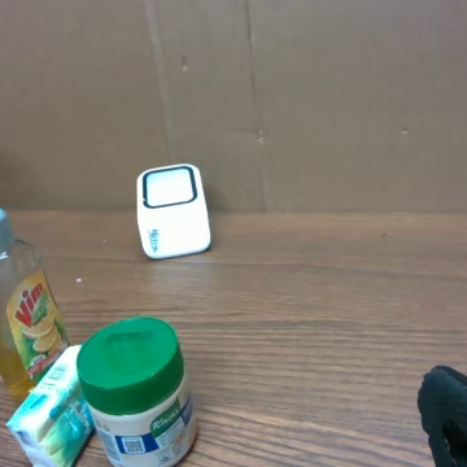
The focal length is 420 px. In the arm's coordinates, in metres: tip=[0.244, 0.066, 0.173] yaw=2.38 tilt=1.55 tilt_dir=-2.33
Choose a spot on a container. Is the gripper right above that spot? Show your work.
Container: pixel (130, 361)
Spot straight below the gripper: below the picture
Offset right in the picture ≈ -0.069 m
Offset up in the picture ≈ 0.126 m
Picture right, in the arm's axes = (cos(yaw), sin(yaw)) = (cos(2.38), sin(2.38)) = (-0.724, 0.690)
Picture up, in the arm's axes = (-sin(yaw), cos(yaw)) = (-0.690, -0.724)
Move = offset right * picture right + offset up * picture up = -0.069 * (-0.724, 0.690) + 0.126 * (-0.690, -0.724) = (-0.037, -0.139) m
New position = tip + move = (0.244, 0.066) + (-0.037, -0.139) = (0.207, -0.073) m
Distance to move = sqrt((-0.037)^2 + (-0.139)^2) = 0.144 m
Lined up (within 0.02 m)? 0.144 >= 0.02, so no
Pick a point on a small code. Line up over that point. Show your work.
Small code: pixel (108, 440)
Spot straight below the gripper: below the picture
Offset right in the picture ≈ -0.089 m
Offset up in the picture ≈ 0.108 m
Picture right, in the arm's axes = (cos(yaw), sin(yaw)) = (cos(2.38), sin(2.38)) = (-0.724, 0.690)
Picture up, in the arm's axes = (-sin(yaw), cos(yaw)) = (-0.690, -0.724)
Move = offset right * picture right + offset up * picture up = -0.089 * (-0.724, 0.690) + 0.108 * (-0.690, -0.724) = (-0.010, -0.140) m
New position = tip + move = (0.244, 0.066) + (-0.010, -0.140) = (0.234, -0.074) m
Distance to move = sqrt((-0.010)^2 + (-0.140)^2) = 0.140 m
Lined up before moving (within 0.02 m)? 0.140 >= 0.02, so no
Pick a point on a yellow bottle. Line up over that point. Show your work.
Yellow bottle: pixel (18, 317)
Spot straight below the gripper: below the picture
Offset right in the picture ≈ -0.159 m
Offset up in the picture ≈ 0.173 m
Picture right, in the arm's axes = (cos(yaw), sin(yaw)) = (cos(2.38), sin(2.38)) = (-0.724, 0.690)
Picture up, in the arm's axes = (-sin(yaw), cos(yaw)) = (-0.690, -0.724)
Move = offset right * picture right + offset up * picture up = -0.159 * (-0.724, 0.690) + 0.173 * (-0.690, -0.724) = (-0.004, -0.235) m
New position = tip + move = (0.244, 0.066) + (-0.004, -0.235) = (0.240, -0.169) m
Distance to move = sqrt((-0.004)^2 + (-0.235)^2) = 0.235 m
Lined up before moving (within 0.02 m)? 0.235 >= 0.02, so no
